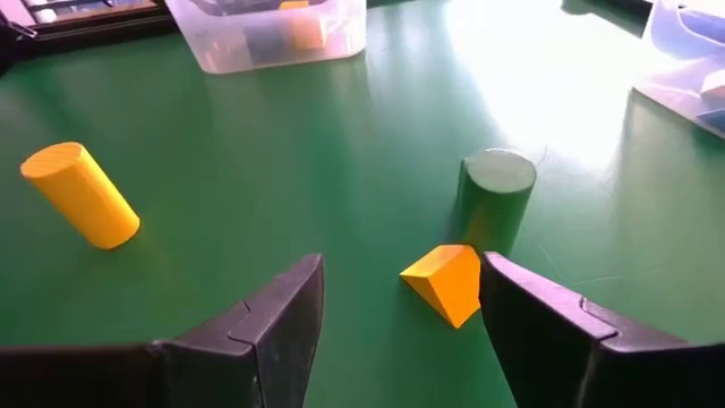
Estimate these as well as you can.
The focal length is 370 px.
Relative to the camera, the smooth yellow cylinder at pixel 78,194 sits at a depth of 7.8 in.
Between the upright green cylinder at pixel 496,195 and the point at 603,321, the object deeper in the scene is the upright green cylinder at pixel 496,195.
The camera sees the yellow wedge at pixel 445,282 at a depth of 7.0 in.
In this image, the depth of the point at 246,243 is roughly 8.8 in.
The estimated distance from the yellow wedge at pixel 445,282 to the smooth yellow cylinder at pixel 78,194 is 7.8 in.
